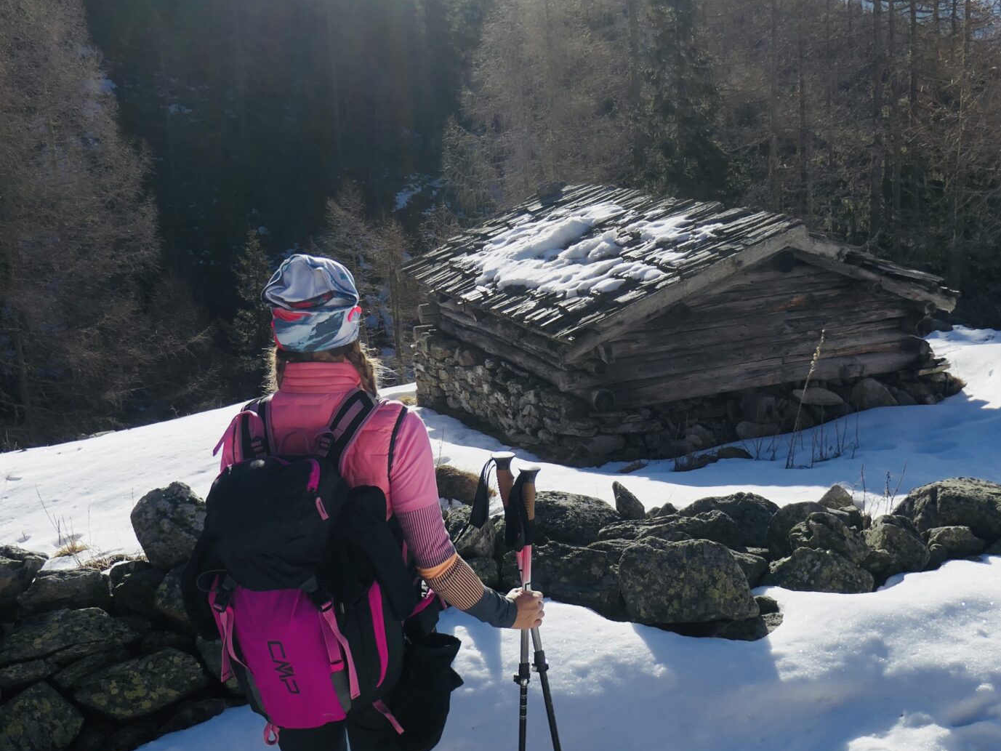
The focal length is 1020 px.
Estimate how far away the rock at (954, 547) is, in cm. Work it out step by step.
Opposite edges: (928, 551), (984, 541)
Actual span: about 33.5 cm
Apparent span = sqrt((984 - 928)^2 + (551 - 541)^2) = 57 px
Distance = focal length * actual span / apparent span = 1020 * 33.5 / 57 = 599.5 cm
